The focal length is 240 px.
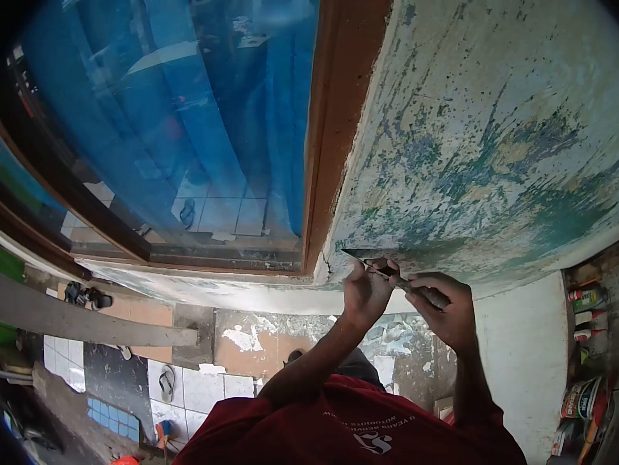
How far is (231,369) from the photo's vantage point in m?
1.253

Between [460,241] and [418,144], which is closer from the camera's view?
[418,144]

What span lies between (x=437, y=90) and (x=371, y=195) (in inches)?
5.67

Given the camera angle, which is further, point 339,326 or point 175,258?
point 175,258

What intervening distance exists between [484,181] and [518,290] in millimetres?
1202

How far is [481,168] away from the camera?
7.71 inches

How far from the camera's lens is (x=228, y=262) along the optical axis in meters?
0.615

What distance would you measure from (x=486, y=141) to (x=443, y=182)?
0.072m

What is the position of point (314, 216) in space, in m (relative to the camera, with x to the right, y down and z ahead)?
(0.007, -0.023, 0.343)

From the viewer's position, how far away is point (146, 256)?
602mm

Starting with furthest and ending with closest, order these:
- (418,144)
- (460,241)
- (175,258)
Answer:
(175,258)
(460,241)
(418,144)

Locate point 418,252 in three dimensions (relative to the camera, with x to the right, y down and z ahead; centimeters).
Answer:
(20.7, 3.7, 41.8)

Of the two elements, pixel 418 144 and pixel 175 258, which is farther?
pixel 175 258

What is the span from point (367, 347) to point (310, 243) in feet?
3.908

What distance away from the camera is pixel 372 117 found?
0.164 metres

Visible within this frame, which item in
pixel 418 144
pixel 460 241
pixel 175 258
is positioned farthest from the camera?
pixel 175 258

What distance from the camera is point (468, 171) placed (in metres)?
0.204

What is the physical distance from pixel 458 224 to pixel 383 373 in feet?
4.360

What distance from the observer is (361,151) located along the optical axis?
7.84 inches

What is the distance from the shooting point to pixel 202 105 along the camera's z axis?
4.876 feet

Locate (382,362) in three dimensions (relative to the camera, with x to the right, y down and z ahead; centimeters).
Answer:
(45.1, 81.9, 129.1)

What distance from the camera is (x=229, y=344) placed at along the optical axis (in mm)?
1318

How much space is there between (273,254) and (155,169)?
1.797 m
